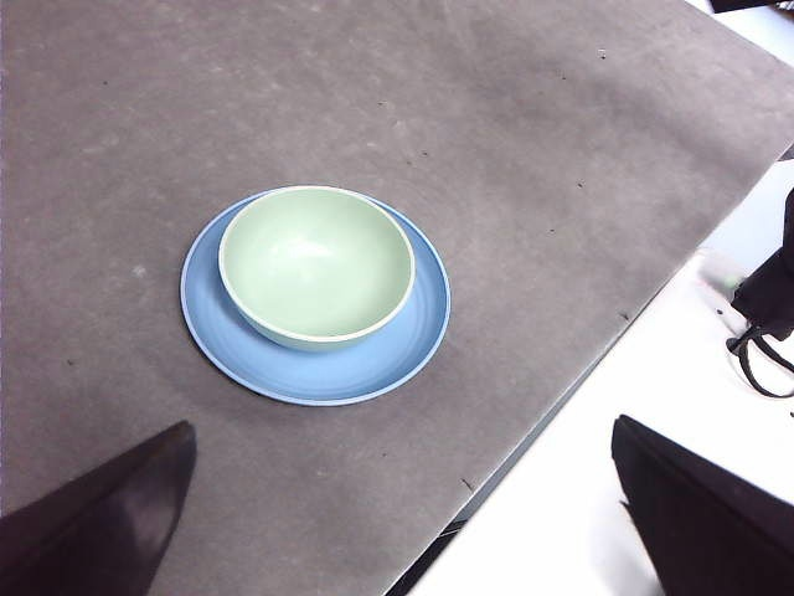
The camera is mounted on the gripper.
closest to end effector among the green bowl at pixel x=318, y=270 and the blue plate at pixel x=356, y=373 - The blue plate.
